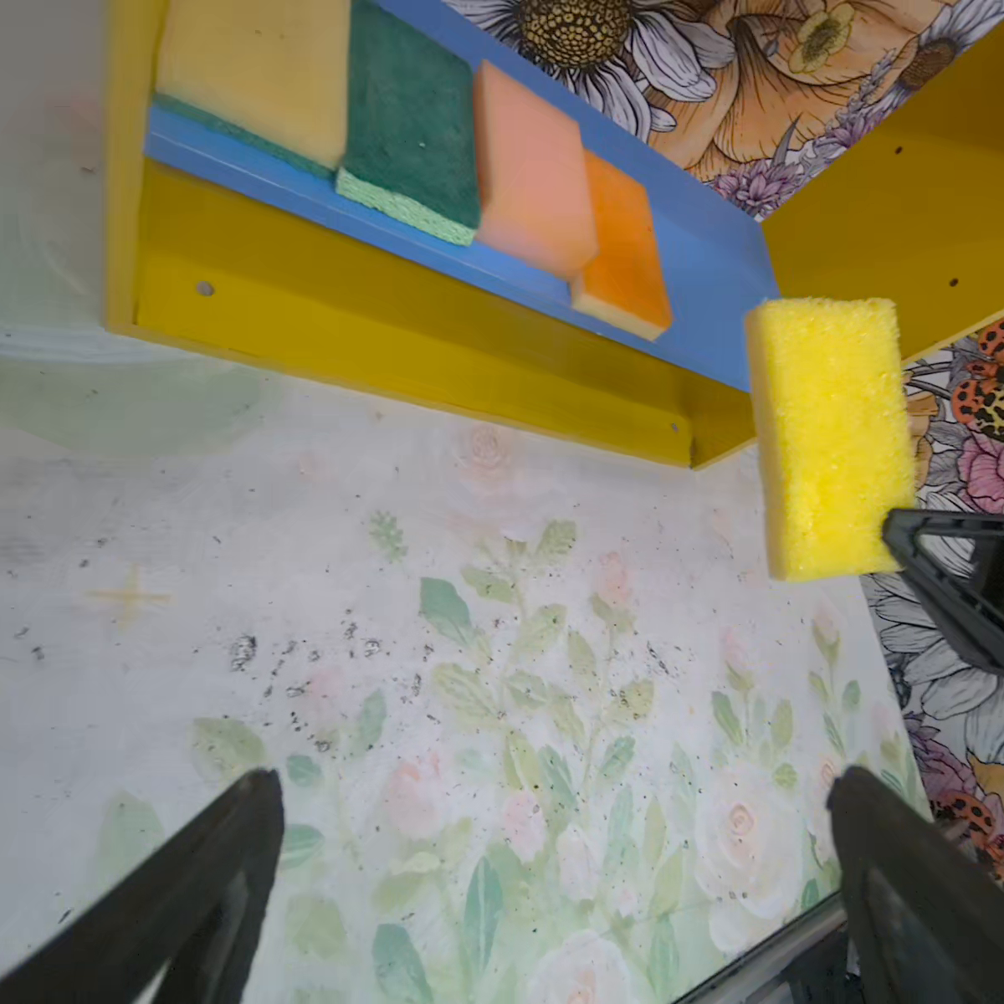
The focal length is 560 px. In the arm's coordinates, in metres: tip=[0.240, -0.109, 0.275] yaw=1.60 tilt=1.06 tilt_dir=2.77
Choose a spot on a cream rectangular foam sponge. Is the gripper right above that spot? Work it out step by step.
Cream rectangular foam sponge: at (253, 57)
Going straight down, the gripper lands at: (251, 800)
Gap right in the image ~ -0.084 m
Gap up in the image ~ 0.262 m
Image right, in the arm's axes = (cos(yaw), sin(yaw)) = (cos(1.60), sin(1.60)) = (-0.029, 1.000)
Image up, in the arm's axes = (-sin(yaw), cos(yaw)) = (-1.000, -0.029)
Move = gap right * image right + gap up * image up = -0.084 * (-0.029, 1.000) + 0.262 * (-1.000, -0.029) = (-0.260, -0.092) m
Goal = tip + move = (0.240, -0.109) + (-0.260, -0.092) = (-0.020, -0.201) m
Length of the move = sqrt((-0.260)**2 + (-0.092)**2) = 0.276 m
Lined up (within 0.02 m)? 0.276 >= 0.02, so no
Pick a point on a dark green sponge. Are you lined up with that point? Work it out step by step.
Dark green sponge: at (409, 169)
Going straight down, the gripper lands at: (251, 800)
Gap right in the image ~ -0.014 m (as if seen from straight overhead; perspective puts the point's pixel right of the landing spot)
Gap up in the image ~ 0.254 m
Image right, in the arm's axes = (cos(yaw), sin(yaw)) = (cos(1.60), sin(1.60)) = (-0.029, 1.000)
Image up, in the arm's axes = (-sin(yaw), cos(yaw)) = (-1.000, -0.029)
Move = gap right * image right + gap up * image up = -0.014 * (-0.029, 1.000) + 0.254 * (-1.000, -0.029) = (-0.254, -0.021) m
Goal = tip + move = (0.240, -0.109) + (-0.254, -0.021) = (-0.014, -0.130) m
Length of the move = sqrt((-0.254)**2 + (-0.021)**2) = 0.255 m
Lined up (within 0.02 m)? 0.255 >= 0.02, so no
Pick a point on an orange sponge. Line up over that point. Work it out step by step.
Orange sponge: at (616, 290)
Going straight down, the gripper lands at: (251, 800)
Gap right in the image ~ 0.119 m
Gap up in the image ~ 0.258 m
Image right, in the arm's axes = (cos(yaw), sin(yaw)) = (cos(1.60), sin(1.60)) = (-0.029, 1.000)
Image up, in the arm's axes = (-sin(yaw), cos(yaw)) = (-1.000, -0.029)
Move = gap right * image right + gap up * image up = 0.119 * (-0.029, 1.000) + 0.258 * (-1.000, -0.029) = (-0.261, 0.112) m
Goal = tip + move = (0.240, -0.109) + (-0.261, 0.112) = (-0.021, 0.003) m
Length of the move = sqrt((-0.261)**2 + 0.112**2) = 0.284 m
Lined up before moving (within 0.02 m)? 0.284 >= 0.02, so no
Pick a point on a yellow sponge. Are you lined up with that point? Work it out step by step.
Yellow sponge: at (822, 346)
Going straight down, the gripper lands at: (251, 800)
Gap right in the image ~ 0.150 m
Gap up in the image ~ 0.167 m
Image right, in the arm's axes = (cos(yaw), sin(yaw)) = (cos(1.60), sin(1.60)) = (-0.029, 1.000)
Image up, in the arm's axes = (-sin(yaw), cos(yaw)) = (-1.000, -0.029)
Move = gap right * image right + gap up * image up = 0.150 * (-0.029, 1.000) + 0.167 * (-1.000, -0.029) = (-0.171, 0.145) m
Goal = tip + move = (0.240, -0.109) + (-0.171, 0.145) = (0.069, 0.036) m
Length of the move = sqrt((-0.171)**2 + 0.145**2) = 0.224 m
Lined up (within 0.02 m)? 0.224 >= 0.02, so no
